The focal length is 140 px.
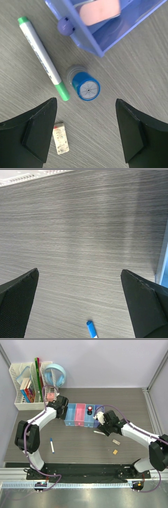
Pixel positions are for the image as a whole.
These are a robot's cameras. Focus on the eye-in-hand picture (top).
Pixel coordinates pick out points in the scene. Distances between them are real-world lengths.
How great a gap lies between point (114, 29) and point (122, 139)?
0.389 feet

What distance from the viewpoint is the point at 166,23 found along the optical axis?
0.744ft

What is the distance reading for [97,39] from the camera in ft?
0.55

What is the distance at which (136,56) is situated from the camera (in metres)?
0.23

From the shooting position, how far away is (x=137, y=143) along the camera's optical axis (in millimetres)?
82

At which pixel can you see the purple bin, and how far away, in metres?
(91, 43), 0.124 metres

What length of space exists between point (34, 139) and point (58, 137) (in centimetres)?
14.5

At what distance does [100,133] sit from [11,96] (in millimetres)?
171

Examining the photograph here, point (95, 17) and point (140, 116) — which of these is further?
point (95, 17)

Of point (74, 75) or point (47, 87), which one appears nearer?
point (74, 75)

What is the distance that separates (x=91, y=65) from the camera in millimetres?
212

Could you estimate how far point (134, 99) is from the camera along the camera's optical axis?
26.2 cm

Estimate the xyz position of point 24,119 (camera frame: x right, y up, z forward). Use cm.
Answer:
(-3.7, -2.2, 8.5)

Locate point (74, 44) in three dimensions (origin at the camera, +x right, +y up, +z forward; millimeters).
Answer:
(-14, 56, 194)

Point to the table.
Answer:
[157, 70]

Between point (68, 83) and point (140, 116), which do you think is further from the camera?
point (68, 83)

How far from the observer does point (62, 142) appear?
0.23 m

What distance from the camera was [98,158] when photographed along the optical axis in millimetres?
287

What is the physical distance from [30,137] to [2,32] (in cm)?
14.1
